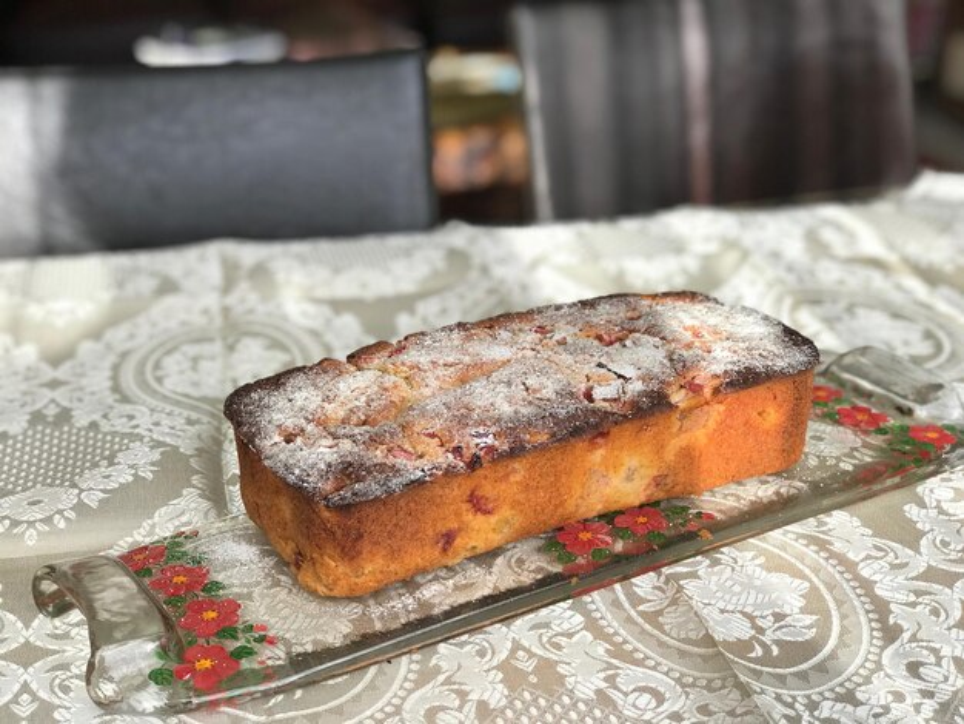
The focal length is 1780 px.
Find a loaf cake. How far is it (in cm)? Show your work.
Pixel: (512, 432)
Edge pixels: (244, 487), (816, 362)
Size in the image = √((816 − 244)² + (487 − 362)²) = 585 px
Real size ≈ 25.5 cm
Distance from the camera = focal length × real size ÷ size in the image = 1780 × 25.5 ÷ 585 = 77.6 cm
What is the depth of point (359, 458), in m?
0.731
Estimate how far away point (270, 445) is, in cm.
74.5
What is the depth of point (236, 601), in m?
0.723
